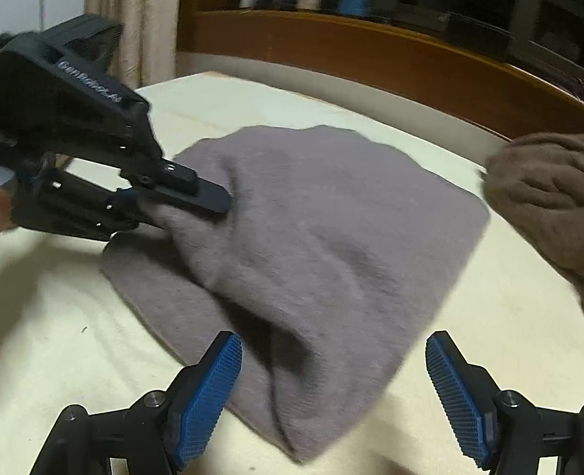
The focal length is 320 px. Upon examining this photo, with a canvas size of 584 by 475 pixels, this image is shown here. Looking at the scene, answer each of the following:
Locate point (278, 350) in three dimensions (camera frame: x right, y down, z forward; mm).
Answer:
(-7, 50, 133)

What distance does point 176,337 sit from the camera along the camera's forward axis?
0.143 meters

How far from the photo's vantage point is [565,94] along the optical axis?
0.287m

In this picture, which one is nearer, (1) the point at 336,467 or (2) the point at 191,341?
(1) the point at 336,467

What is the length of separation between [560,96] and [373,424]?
0.483 m

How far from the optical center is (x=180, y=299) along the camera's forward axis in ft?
0.520

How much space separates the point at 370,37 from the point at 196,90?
323 millimetres

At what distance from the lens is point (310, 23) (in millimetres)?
469

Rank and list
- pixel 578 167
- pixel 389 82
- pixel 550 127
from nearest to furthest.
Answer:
pixel 578 167 < pixel 550 127 < pixel 389 82

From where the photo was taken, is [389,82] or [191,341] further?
[389,82]

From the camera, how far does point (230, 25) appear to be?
570mm

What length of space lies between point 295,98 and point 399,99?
178 mm

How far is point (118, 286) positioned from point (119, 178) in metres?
0.149

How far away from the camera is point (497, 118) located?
375 millimetres

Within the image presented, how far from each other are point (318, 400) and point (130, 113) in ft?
0.474

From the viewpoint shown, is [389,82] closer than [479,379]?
No

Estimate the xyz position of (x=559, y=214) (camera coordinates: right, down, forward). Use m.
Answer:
(0.262, -0.026, 0.228)

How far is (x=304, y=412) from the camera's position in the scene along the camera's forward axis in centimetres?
11.4

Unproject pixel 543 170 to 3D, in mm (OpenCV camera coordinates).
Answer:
(274, -80, 261)

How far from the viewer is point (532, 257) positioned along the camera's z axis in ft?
0.762

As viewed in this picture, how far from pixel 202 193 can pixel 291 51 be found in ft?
1.601

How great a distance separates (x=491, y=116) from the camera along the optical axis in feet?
1.244

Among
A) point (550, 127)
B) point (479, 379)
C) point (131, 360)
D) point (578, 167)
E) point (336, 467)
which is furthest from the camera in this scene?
point (550, 127)
